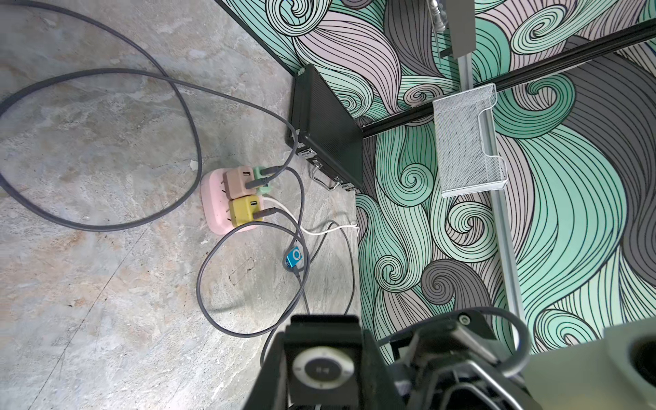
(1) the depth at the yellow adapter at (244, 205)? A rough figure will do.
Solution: 34 centimetres
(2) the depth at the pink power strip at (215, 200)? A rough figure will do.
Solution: 35 centimetres
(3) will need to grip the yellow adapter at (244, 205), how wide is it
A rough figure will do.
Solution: 4 centimetres
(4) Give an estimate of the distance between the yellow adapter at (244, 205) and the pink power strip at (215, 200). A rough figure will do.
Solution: 5 centimetres
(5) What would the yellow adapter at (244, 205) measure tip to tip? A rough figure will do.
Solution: 5 centimetres
